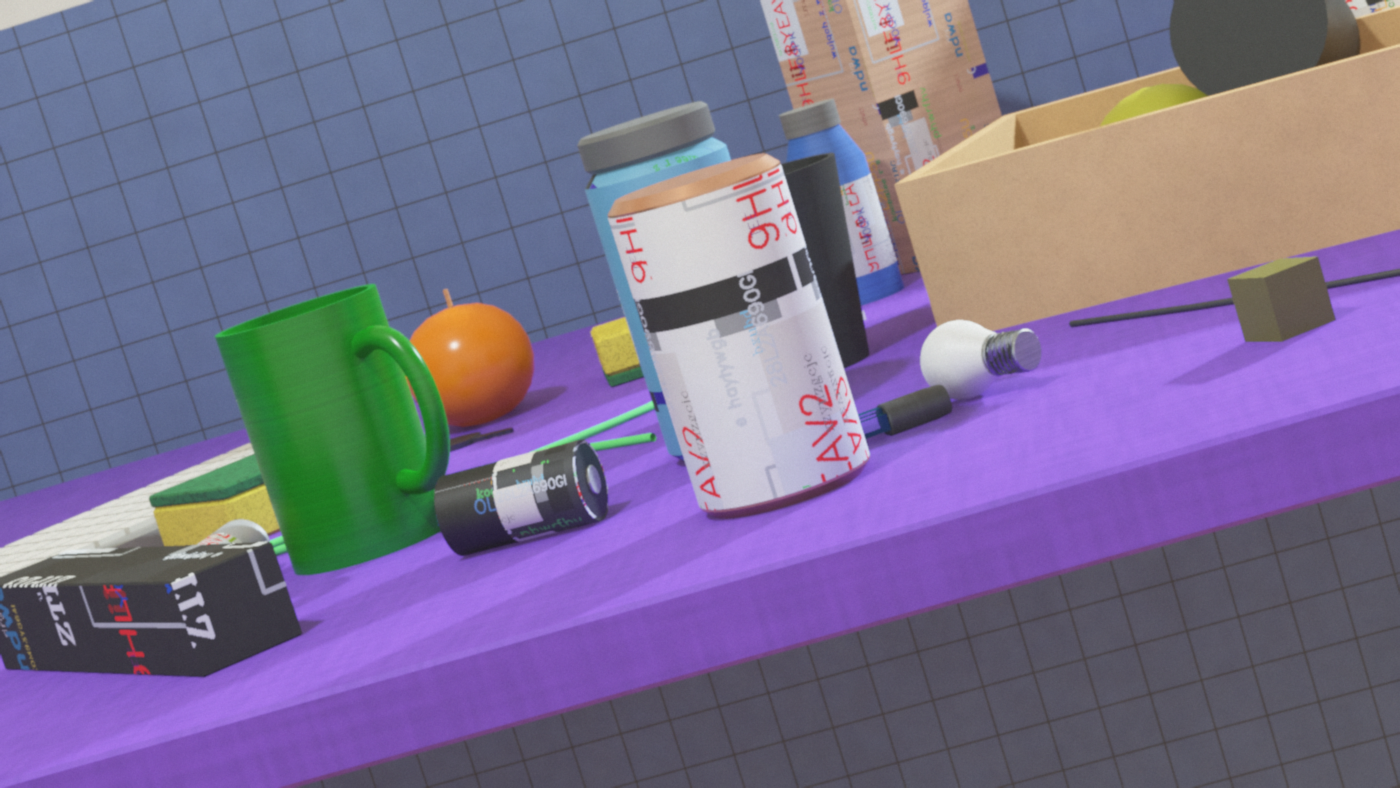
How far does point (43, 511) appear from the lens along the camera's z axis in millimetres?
1818

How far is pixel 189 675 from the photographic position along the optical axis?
113.2 centimetres

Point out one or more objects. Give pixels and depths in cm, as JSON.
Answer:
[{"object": "can", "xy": [739, 337], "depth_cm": 108.6}, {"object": "mug", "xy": [339, 428], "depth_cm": 126.1}]

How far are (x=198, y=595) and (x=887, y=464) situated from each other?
25.9 centimetres

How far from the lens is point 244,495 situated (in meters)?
1.420

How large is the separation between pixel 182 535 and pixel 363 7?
52.0 cm

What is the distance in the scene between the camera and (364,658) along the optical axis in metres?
1.065

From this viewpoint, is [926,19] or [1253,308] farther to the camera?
[926,19]

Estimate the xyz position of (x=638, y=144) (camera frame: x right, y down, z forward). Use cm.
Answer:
(-2.5, -10.0, 122.1)

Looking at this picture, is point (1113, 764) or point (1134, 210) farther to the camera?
point (1113, 764)

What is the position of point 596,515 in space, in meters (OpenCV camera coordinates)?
(-0.040, 0.047, 1.184)

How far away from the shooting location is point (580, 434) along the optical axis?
1.417 meters

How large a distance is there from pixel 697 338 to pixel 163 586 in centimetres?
22.0

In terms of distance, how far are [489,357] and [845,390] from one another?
0.474 meters

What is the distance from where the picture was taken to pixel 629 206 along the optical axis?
1093 millimetres

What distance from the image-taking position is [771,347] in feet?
3.572

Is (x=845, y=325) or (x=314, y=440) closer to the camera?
(x=314, y=440)

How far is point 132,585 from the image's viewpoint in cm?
114.6
